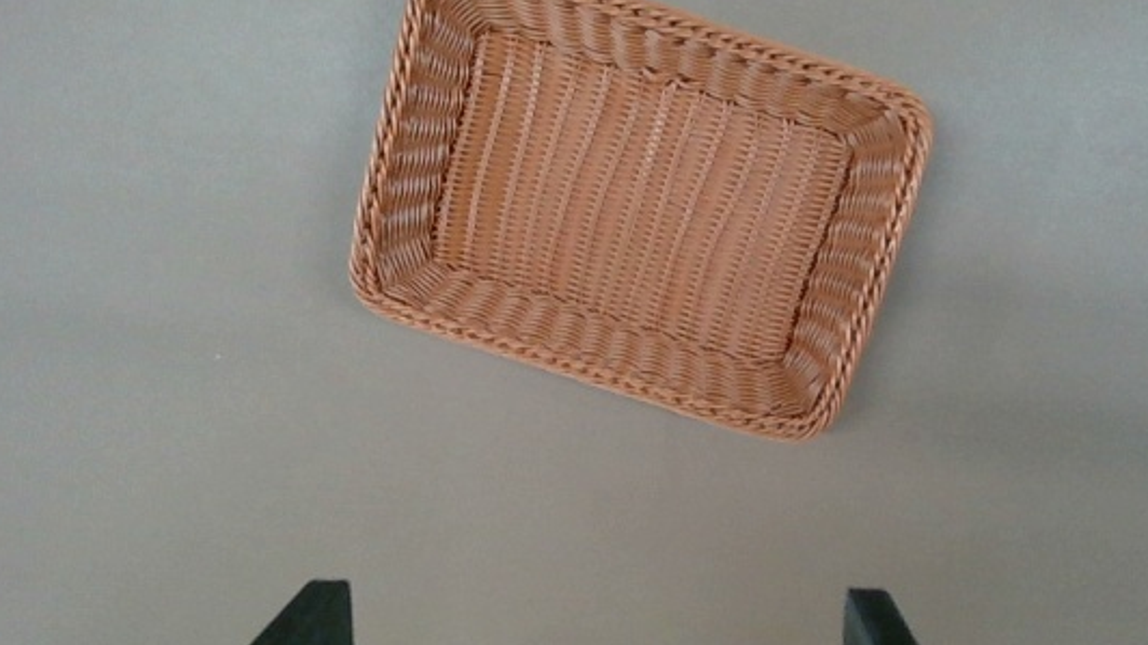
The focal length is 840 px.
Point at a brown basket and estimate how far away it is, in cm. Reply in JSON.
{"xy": [637, 199], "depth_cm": 60.4}
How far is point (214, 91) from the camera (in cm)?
60.4
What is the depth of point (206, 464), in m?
0.659
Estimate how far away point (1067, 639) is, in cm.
66.0
